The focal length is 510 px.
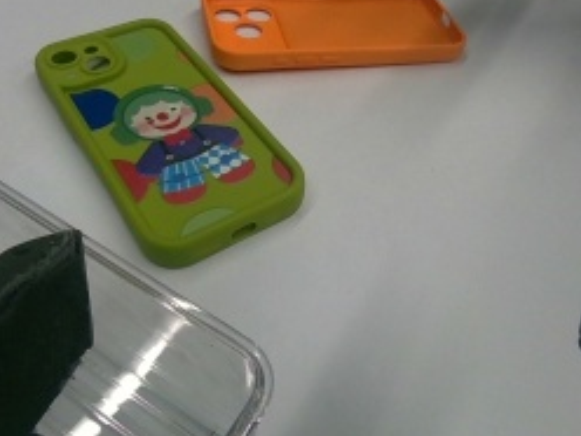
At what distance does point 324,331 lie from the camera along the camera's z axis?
0.622 ft

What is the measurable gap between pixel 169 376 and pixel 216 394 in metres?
0.018

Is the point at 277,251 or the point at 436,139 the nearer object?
the point at 277,251

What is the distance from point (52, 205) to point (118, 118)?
50mm

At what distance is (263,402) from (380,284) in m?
0.066

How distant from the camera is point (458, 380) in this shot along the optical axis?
0.183 meters

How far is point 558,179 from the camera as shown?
0.251 meters

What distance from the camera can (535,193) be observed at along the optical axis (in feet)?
0.800

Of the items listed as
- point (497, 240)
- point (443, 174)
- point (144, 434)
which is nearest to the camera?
point (144, 434)

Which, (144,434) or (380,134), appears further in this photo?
(380,134)

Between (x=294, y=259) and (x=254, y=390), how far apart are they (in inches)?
2.21

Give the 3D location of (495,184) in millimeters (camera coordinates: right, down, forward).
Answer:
(99, -16, 246)

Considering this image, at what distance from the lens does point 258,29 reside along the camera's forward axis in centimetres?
30.5

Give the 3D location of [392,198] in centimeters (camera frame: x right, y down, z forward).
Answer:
(4.7, -0.9, 23.4)

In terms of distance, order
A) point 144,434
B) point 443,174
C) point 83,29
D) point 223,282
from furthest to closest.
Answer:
point 83,29
point 443,174
point 223,282
point 144,434

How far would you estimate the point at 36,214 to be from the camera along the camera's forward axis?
210 millimetres

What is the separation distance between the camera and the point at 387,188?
9.34 inches

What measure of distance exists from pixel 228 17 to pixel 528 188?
19.9cm

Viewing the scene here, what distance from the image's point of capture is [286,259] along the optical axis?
0.683 feet

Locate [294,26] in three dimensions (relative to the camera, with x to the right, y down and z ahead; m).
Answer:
(0.002, -0.117, 0.310)

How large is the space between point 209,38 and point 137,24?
0.132ft

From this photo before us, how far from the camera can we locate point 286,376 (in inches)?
7.01

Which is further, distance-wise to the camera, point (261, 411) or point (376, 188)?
point (376, 188)
